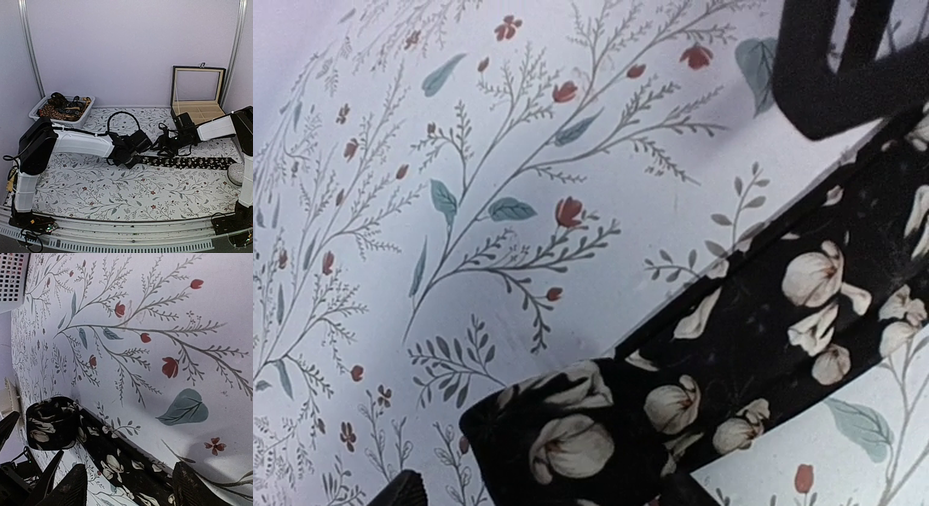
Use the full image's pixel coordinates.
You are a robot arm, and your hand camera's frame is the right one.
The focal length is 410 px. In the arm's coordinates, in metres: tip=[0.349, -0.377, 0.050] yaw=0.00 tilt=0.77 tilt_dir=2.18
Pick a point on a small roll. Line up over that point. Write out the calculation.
Small roll: pixel (576, 449)
Spot straight below the gripper: (543, 491)
Error right in the image ≈ 0.012 m
Error up in the image ≈ 0.015 m
Image right, in the arm's axes = (cos(yaw), sin(yaw)) = (cos(0.00), sin(0.00)) = (1.000, 0.000)
Image up, in the arm's axes = (-sin(yaw), cos(yaw)) = (0.000, 1.000)
Move = error right × image right + error up × image up = 0.012 × (1.000, 0.000) + 0.015 × (0.000, 1.000) = (0.012, 0.015) m
Target = tip + move = (0.349, -0.377) + (0.012, 0.015) = (0.361, -0.362) m
Length of the move = √(0.012² + 0.015²) = 0.019 m
Lined up before moving (within 0.02 m)? 0.019 < 0.02, so yes
